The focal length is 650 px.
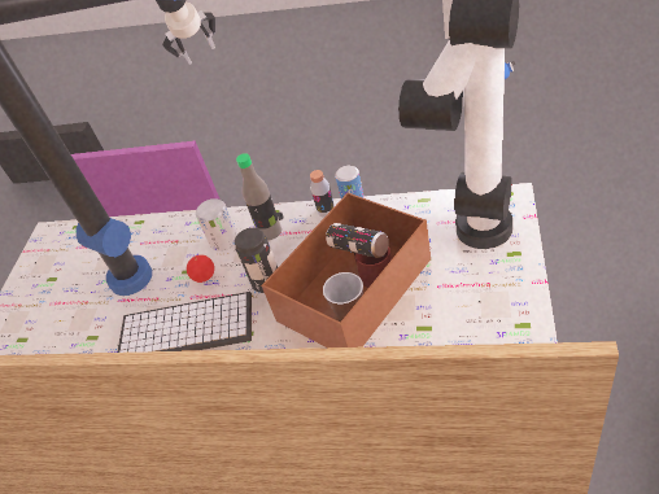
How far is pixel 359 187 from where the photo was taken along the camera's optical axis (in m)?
1.482

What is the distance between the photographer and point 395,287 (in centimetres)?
132.2

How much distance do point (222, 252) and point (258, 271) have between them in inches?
8.21

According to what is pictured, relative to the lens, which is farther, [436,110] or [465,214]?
[465,214]

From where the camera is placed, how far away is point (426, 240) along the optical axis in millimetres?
1366

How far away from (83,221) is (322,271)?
52.8cm

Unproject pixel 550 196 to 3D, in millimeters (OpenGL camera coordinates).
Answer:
(925, 211, -2780)

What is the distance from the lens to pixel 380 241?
1.301m

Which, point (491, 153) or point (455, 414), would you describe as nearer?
point (455, 414)

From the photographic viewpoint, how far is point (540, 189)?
2817mm

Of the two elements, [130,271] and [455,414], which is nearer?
[455,414]

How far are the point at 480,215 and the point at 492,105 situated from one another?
24.8 centimetres

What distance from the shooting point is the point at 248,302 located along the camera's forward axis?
1.415 meters

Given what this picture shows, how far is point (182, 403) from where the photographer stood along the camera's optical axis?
960 mm

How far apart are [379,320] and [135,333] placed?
53.9 cm

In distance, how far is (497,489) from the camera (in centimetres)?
106.3

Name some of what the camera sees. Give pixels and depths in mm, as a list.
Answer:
- cup [343,292]: 1362 mm
- keyboard [190,326]: 1397 mm
- bottle [321,193]: 1521 mm

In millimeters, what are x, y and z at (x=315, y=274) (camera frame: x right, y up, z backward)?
(-30, -60, -1439)
